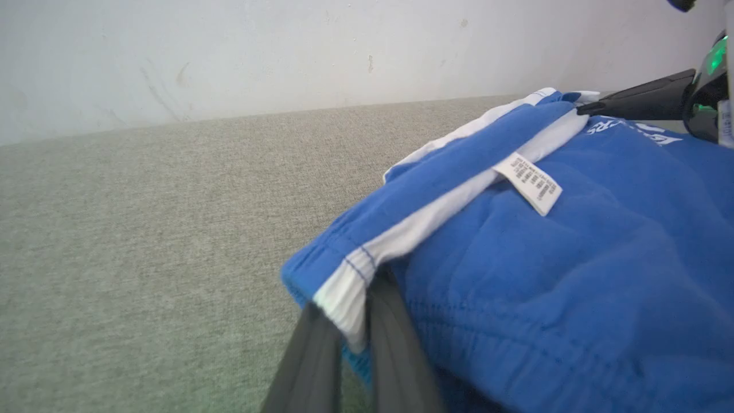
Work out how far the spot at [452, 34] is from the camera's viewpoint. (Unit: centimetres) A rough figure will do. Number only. 38
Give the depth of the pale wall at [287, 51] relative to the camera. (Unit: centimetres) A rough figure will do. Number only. 34
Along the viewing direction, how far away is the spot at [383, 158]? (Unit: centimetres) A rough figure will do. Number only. 19
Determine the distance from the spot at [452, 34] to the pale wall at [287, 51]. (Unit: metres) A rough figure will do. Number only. 0.22
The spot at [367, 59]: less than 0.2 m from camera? no
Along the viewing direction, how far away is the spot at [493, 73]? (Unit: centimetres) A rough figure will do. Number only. 44
